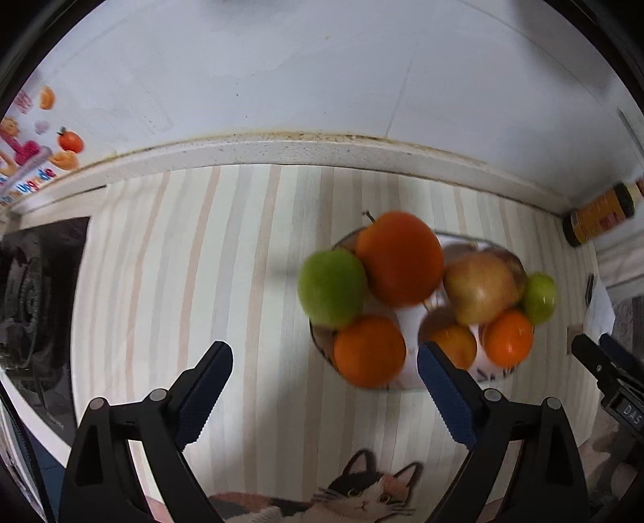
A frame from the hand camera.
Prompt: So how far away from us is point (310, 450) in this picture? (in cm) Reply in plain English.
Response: The distance between the lens and point (310, 450) is 20.8 cm.

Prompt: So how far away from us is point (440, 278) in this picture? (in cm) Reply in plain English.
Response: The distance between the lens and point (440, 278) is 19.1 cm.

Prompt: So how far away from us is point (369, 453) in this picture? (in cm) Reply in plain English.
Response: The distance between the lens and point (369, 453) is 20.8 cm.

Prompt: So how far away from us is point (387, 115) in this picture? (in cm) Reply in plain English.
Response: The distance between the lens and point (387, 115) is 21.3 cm.

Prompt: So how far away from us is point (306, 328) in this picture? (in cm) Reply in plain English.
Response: The distance between the lens and point (306, 328) is 24.0 cm.

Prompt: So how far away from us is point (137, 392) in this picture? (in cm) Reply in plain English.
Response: The distance between the lens and point (137, 392) is 20.8 cm.

